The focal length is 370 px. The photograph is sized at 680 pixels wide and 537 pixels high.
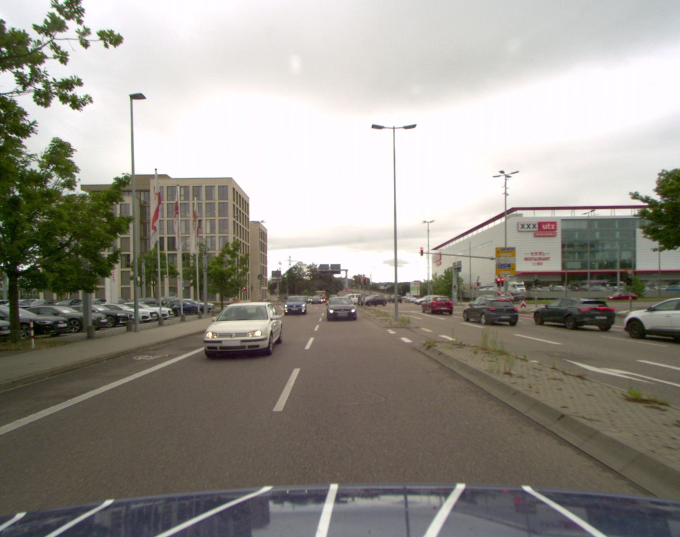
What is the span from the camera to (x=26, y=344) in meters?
12.0

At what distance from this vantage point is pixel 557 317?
59.9ft

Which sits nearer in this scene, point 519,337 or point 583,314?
point 519,337

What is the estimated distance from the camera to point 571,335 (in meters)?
15.7

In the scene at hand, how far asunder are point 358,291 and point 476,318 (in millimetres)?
40289

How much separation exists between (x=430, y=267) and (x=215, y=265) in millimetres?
40557

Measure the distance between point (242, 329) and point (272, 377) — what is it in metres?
2.42

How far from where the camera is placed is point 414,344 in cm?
1204

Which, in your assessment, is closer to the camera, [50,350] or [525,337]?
[50,350]

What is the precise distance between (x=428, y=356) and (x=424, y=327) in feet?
30.4

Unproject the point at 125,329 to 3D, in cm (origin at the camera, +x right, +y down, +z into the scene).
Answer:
(-1147, 328, 1958)

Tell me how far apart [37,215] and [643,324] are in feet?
67.2

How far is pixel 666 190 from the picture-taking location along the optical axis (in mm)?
26420

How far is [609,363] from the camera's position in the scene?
353 inches

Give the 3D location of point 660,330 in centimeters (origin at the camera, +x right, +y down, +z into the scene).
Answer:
(1119, 222, 1317)

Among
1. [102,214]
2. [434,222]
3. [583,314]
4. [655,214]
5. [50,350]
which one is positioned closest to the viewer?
[50,350]

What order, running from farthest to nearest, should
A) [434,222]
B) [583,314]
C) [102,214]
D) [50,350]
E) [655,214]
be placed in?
[434,222], [655,214], [583,314], [102,214], [50,350]

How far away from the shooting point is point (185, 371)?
28.4 ft

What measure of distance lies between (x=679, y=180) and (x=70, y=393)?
33.8 meters

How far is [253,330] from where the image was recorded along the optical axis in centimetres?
960

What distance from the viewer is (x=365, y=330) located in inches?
676

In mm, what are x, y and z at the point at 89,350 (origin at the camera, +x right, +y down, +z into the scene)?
(-7947, 2600, 11574)

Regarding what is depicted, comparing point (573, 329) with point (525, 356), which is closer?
point (525, 356)
